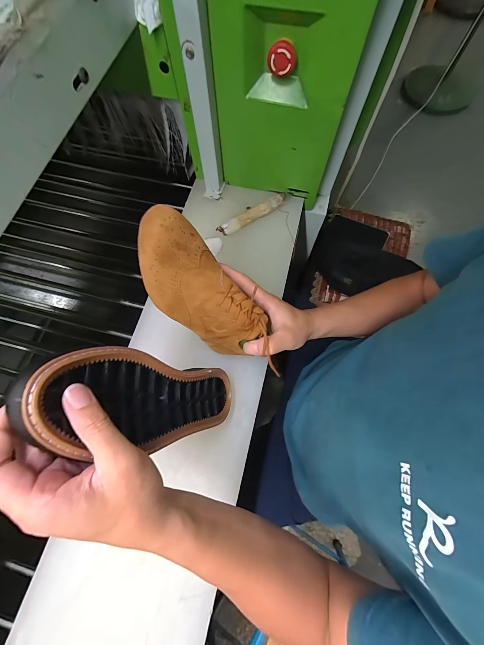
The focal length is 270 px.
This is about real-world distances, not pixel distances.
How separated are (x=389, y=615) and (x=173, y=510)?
19.9 centimetres

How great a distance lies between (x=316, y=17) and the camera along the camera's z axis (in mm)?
320

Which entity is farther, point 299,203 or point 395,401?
point 299,203

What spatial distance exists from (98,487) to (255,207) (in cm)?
50.2

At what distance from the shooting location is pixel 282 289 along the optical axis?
1.803ft

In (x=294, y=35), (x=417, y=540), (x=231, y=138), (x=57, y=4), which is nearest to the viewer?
(x=417, y=540)

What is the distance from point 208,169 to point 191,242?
0.319 meters

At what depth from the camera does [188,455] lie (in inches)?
15.73

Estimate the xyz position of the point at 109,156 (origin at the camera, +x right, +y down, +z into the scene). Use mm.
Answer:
(-283, -352, 573)

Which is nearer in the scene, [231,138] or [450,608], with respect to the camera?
[450,608]

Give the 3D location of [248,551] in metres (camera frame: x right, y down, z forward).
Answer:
(0.006, 0.220, 0.259)

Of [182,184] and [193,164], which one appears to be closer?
[193,164]

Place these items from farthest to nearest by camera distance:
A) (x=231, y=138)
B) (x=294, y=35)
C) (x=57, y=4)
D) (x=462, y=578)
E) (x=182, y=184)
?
(x=182, y=184), (x=231, y=138), (x=294, y=35), (x=57, y=4), (x=462, y=578)

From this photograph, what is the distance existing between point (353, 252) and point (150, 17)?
56.3cm

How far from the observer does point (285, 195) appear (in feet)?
1.798

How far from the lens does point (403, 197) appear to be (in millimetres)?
1360

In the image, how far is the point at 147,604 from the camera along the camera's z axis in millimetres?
381

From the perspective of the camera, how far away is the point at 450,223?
1450mm

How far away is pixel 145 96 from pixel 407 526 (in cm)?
68.2

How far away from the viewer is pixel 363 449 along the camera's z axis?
0.303 meters

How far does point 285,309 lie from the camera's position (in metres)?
0.376

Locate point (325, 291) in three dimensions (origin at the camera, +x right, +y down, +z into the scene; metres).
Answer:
(0.228, -0.084, 0.739)

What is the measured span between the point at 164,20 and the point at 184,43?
0.140 ft
